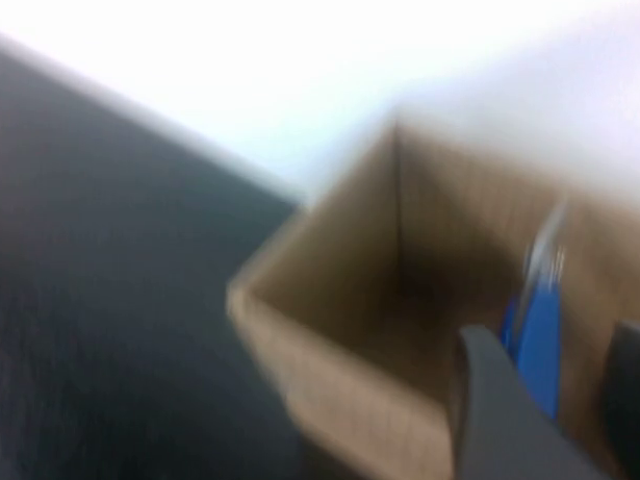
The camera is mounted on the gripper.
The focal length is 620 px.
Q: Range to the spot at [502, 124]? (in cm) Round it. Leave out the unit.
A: 28
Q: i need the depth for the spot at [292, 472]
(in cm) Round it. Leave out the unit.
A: 30
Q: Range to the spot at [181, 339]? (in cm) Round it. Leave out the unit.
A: 34
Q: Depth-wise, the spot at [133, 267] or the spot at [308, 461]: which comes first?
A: spot at [308, 461]
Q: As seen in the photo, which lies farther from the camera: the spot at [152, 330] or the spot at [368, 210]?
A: spot at [152, 330]
